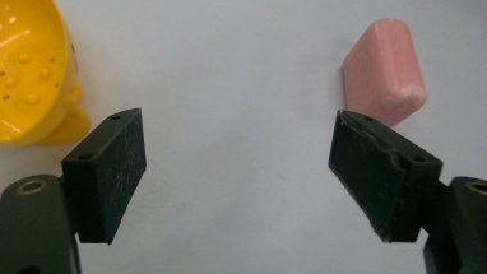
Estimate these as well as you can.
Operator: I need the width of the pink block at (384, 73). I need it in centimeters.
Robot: Something like 5.5 centimeters.
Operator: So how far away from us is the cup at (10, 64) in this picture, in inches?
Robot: I'd estimate 7.4 inches.
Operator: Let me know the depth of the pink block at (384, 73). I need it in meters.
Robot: About 0.184 meters from the camera.
